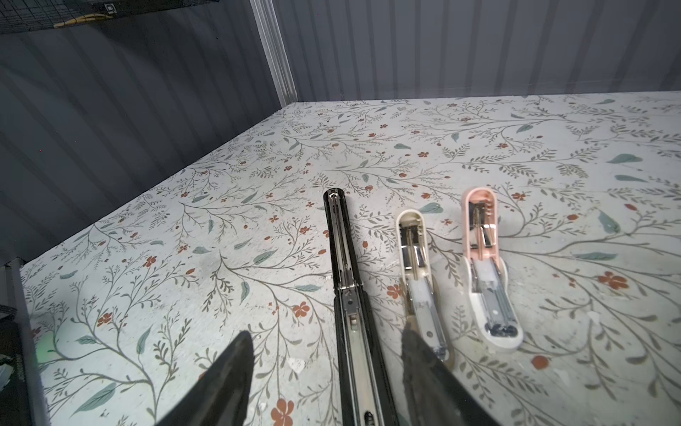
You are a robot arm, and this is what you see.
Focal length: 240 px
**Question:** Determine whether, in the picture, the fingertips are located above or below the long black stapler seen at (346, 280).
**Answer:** The fingertips appear below the long black stapler seen at (346, 280) in the picture.

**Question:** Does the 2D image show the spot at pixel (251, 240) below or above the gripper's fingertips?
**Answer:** The spot at pixel (251, 240) appears above the gripper's fingertips in the 2D image.

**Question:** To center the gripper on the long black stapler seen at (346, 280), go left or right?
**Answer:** Should be right.

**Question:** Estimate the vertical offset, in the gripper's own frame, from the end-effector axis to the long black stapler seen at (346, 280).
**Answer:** It's 6.0 centimeters down.

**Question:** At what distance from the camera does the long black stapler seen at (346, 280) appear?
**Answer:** Looks like 20.9 centimeters.

